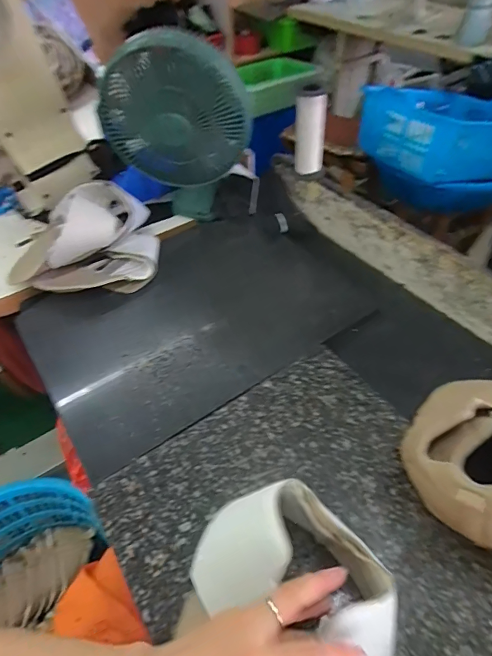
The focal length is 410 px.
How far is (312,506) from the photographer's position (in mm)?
353

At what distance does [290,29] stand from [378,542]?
76.16 inches

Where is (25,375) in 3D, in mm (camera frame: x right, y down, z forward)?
(-443, 96, 819)

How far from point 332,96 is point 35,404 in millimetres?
1766

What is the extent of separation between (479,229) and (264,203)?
1054 millimetres

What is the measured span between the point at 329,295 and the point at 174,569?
0.422 metres

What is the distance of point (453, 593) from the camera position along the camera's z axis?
37.0 cm

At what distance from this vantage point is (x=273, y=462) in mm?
460

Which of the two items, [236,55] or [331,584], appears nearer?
[331,584]

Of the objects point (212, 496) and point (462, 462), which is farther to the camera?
point (212, 496)

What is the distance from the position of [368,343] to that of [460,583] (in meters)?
0.302

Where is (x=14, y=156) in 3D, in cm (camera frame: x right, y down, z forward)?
(-41.5, -30.9, 73.2)

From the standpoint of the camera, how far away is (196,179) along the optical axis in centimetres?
73.8

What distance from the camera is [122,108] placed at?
2.201 feet

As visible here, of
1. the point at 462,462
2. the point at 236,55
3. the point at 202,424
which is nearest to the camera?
the point at 462,462

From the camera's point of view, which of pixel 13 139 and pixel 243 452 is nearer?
pixel 243 452

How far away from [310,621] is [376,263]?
0.525 m

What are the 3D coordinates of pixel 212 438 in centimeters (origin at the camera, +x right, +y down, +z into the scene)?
(-4.0, 13.1, 48.2)

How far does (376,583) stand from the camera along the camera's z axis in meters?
0.314

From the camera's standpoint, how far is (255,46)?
1.801 metres

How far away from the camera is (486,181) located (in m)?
1.172

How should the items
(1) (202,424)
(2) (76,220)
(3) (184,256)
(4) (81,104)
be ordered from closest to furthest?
(1) (202,424)
(2) (76,220)
(3) (184,256)
(4) (81,104)

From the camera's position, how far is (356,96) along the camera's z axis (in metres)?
1.873
